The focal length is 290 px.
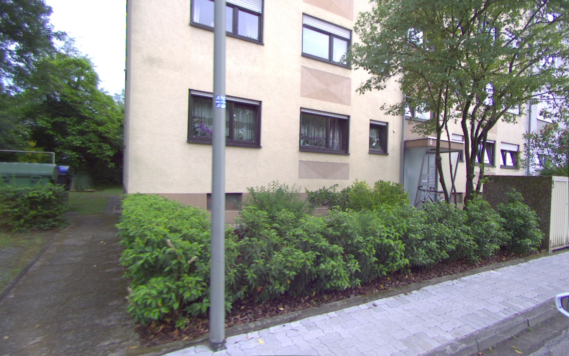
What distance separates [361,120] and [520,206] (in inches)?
209

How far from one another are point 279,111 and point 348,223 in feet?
18.6

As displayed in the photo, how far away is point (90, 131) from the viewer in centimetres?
2317

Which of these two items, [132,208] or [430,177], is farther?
[430,177]

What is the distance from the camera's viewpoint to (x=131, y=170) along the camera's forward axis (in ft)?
21.3

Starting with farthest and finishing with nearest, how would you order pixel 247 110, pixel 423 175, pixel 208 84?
pixel 423 175
pixel 247 110
pixel 208 84

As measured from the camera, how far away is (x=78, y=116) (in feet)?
77.4

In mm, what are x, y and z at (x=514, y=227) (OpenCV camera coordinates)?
(4462, 892, 5706)

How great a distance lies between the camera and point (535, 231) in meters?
5.76

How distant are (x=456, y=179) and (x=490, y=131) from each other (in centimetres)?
363

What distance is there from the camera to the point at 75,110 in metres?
23.4

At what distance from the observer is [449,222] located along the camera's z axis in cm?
460

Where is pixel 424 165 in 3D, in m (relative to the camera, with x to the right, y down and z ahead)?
(5.67, -0.57, 12.01)

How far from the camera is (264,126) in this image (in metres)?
8.13

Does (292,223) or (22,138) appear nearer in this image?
(292,223)

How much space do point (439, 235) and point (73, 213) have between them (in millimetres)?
9772

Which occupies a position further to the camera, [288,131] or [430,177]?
[430,177]

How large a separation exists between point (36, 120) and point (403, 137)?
81.5 ft

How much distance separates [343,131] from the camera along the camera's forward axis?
9.70m

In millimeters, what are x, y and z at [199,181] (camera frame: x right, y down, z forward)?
(-2164, 30, 7276)

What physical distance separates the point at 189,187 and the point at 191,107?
200 cm

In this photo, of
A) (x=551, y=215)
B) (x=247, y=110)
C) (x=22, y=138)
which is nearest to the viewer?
(x=551, y=215)

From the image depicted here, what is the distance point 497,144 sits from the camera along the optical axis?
48.6ft
